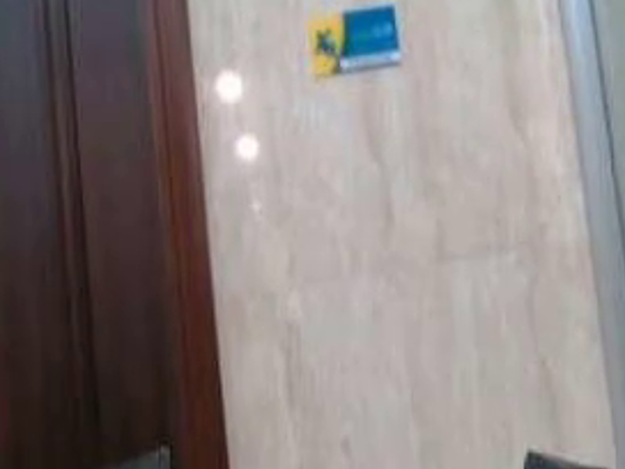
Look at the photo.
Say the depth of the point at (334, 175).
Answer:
39.7 in.
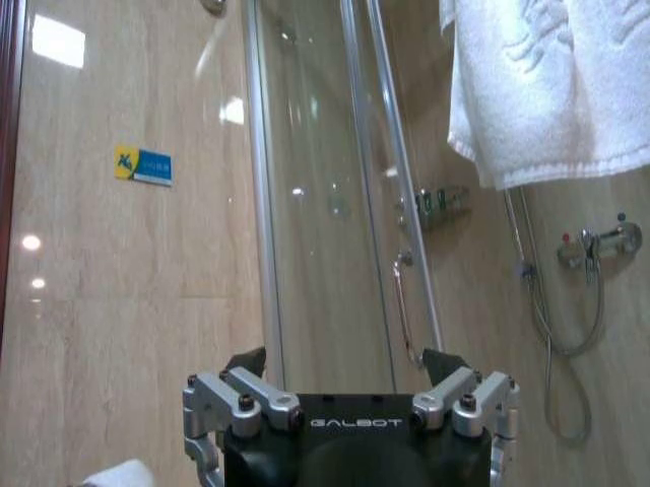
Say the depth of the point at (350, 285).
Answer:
27.9 in.
